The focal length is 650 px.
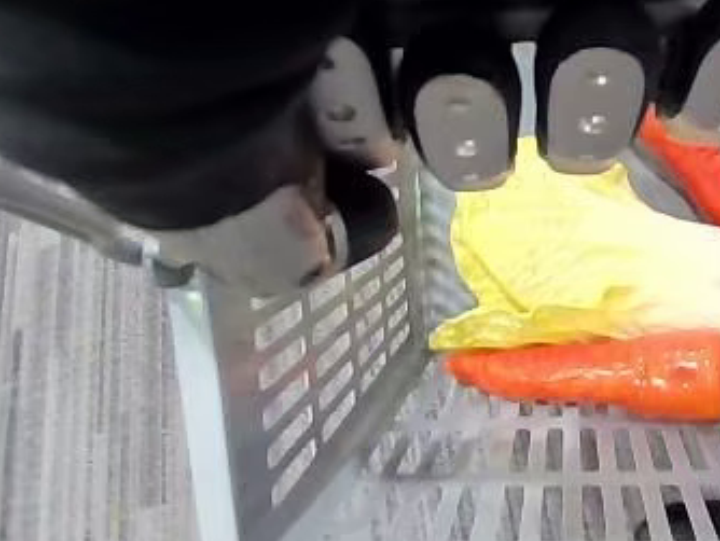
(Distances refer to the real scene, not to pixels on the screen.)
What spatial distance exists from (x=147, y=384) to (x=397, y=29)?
0.822m

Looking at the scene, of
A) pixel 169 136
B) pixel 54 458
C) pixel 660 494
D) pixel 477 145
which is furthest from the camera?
pixel 54 458

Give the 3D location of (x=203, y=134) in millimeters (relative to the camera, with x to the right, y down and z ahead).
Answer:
(-15, -13, 66)

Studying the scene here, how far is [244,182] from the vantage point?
7.6cm

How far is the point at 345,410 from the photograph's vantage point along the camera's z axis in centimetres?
29.5

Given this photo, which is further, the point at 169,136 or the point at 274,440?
the point at 274,440

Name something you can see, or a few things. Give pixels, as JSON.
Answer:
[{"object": "pale cabbage", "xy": [598, 261]}, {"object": "carrot", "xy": [608, 373]}]

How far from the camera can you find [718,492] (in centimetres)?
24.1

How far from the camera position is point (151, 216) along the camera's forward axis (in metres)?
0.078

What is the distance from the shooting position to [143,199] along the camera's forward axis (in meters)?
0.073

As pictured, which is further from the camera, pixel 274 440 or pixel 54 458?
pixel 54 458

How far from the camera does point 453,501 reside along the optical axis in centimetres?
27.0

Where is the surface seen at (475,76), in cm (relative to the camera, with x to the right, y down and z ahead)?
(1.5, -2.5, 8.2)

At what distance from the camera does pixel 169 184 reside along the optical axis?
0.071 meters

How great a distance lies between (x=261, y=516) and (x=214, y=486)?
0.087 feet

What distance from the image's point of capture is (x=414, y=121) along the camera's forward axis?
9.1 centimetres

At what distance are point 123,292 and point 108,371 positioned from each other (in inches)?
3.87

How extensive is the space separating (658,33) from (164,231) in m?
0.067
